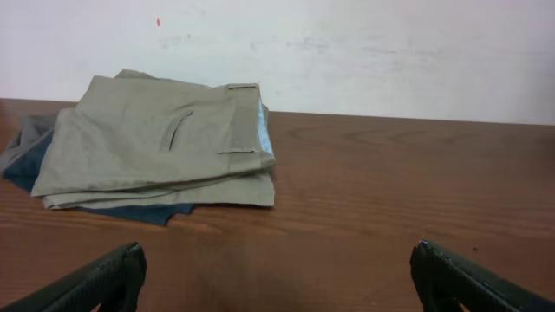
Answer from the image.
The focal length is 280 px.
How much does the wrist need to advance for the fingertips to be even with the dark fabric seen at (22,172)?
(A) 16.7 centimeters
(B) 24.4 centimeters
B

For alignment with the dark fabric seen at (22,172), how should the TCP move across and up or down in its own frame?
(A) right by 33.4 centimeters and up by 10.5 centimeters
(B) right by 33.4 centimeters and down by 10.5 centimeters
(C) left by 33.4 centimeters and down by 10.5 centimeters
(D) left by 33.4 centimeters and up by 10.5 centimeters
C

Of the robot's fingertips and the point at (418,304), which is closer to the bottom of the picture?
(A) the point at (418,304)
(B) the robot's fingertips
A

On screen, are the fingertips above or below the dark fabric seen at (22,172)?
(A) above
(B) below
B

